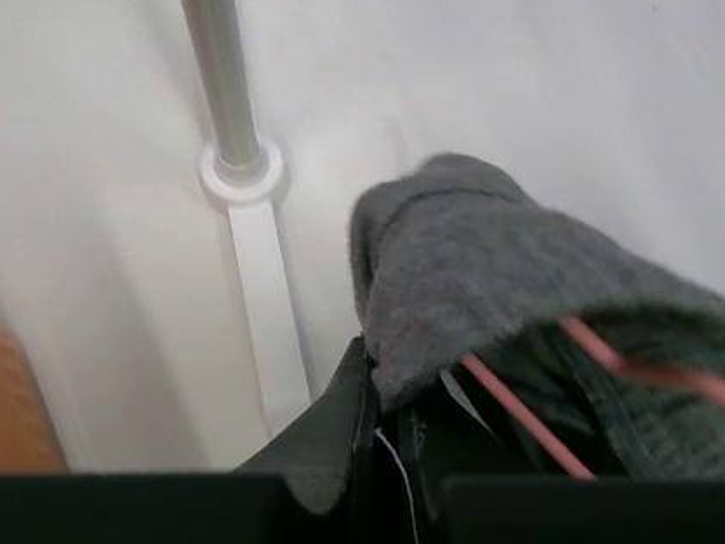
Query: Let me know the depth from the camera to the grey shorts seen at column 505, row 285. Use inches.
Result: 4.4 inches
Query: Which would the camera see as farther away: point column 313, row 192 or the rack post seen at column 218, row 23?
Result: point column 313, row 192
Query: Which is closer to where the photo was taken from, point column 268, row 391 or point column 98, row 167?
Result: point column 268, row 391
